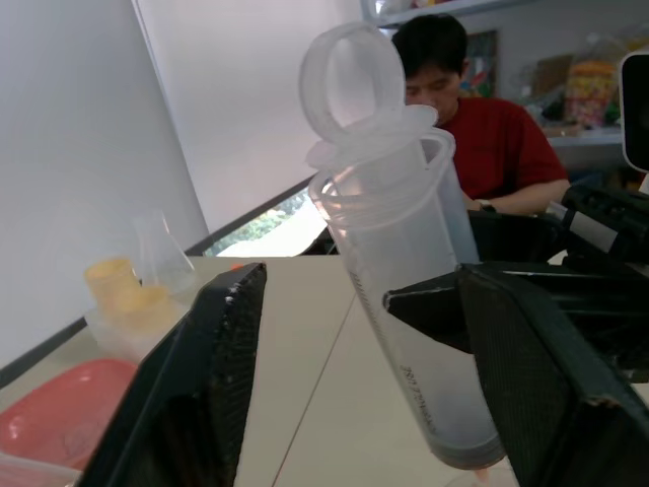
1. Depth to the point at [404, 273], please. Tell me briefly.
Looks like 12.4 centimeters.
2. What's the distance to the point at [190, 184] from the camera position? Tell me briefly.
95.4 centimeters or so.
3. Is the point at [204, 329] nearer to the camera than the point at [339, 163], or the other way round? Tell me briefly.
Should be the point at [204, 329].
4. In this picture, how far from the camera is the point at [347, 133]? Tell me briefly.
I'd estimate 10.8 centimeters.
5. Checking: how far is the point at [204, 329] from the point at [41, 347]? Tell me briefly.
approx 72.6 centimeters
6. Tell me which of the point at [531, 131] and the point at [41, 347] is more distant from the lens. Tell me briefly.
the point at [531, 131]
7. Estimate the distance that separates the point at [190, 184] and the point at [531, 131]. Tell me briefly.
86.1 centimeters or so.
